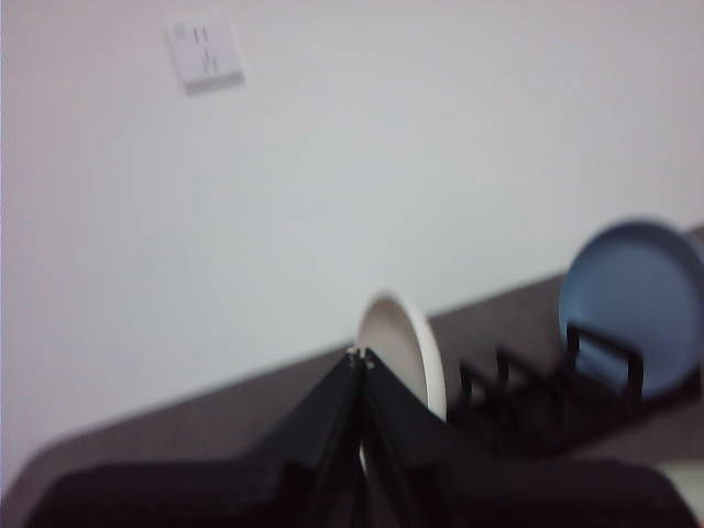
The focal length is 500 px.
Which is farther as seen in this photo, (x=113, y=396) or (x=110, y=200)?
(x=113, y=396)

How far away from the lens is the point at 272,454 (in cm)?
8.0

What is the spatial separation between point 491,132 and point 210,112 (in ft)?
1.532

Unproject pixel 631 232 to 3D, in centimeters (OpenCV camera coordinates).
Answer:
(31.2, -3.7, 57.6)

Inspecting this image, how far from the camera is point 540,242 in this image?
3.146 feet

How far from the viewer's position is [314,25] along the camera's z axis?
0.747 metres

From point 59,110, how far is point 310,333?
1.615ft

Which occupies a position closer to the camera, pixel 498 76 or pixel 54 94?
pixel 54 94

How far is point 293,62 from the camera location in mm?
750

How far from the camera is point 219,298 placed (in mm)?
798

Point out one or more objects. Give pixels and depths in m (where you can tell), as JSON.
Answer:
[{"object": "plate rack", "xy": [550, 405]}, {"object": "blue plate", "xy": [633, 307], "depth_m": 0.567}]

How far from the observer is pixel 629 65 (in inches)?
35.90

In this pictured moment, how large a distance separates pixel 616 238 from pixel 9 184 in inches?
31.12

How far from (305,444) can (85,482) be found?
36 millimetres

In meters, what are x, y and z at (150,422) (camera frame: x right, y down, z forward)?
(-0.316, 0.238, 0.755)

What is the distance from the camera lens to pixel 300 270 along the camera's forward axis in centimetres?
82.6

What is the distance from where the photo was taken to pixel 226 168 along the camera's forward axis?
2.491ft

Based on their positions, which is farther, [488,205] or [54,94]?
[488,205]
